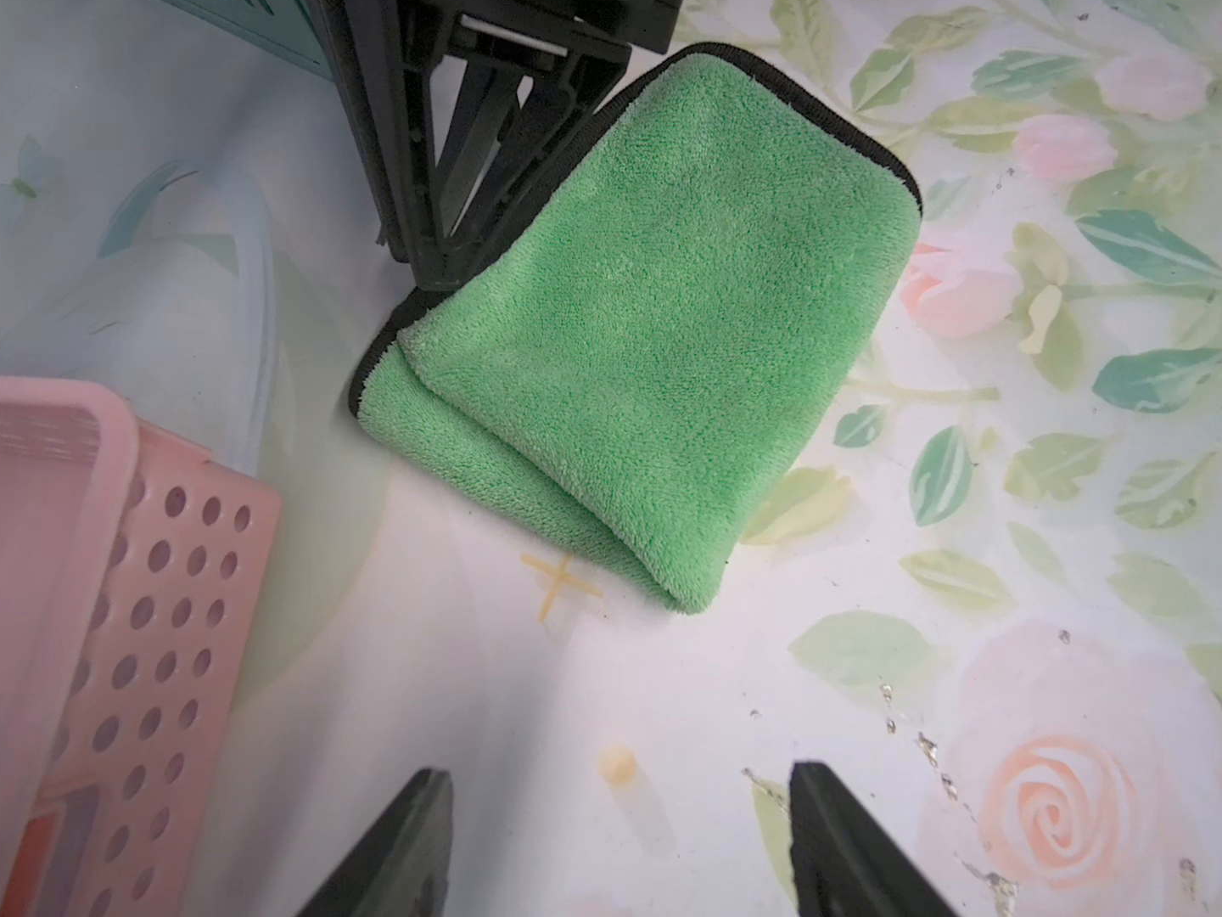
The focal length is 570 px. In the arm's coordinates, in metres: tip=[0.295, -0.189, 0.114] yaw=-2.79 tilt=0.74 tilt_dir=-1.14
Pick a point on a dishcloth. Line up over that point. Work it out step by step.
Dishcloth: pixel (661, 328)
Where the gripper would land: (649, 678)
Error right in the picture ~ 0.007 m
Error up in the picture ~ 0.112 m
Picture right, in the arm's axes = (cos(yaw), sin(yaw)) = (cos(-2.79), sin(-2.79)) = (-0.939, -0.344)
Picture up, in the arm's axes = (-sin(yaw), cos(yaw)) = (0.344, -0.939)
Move = error right * picture right + error up * picture up = 0.007 * (-0.939, -0.344) + 0.112 * (0.344, -0.939) = (0.032, -0.108) m
Goal = tip + move = (0.295, -0.189) + (0.032, -0.108) = (0.327, -0.297) m
Length of the move = sqrt(0.032**2 + (-0.108)**2) = 0.113 m
Lined up to begin with (within 0.02 m)? 0.113 >= 0.02, so no
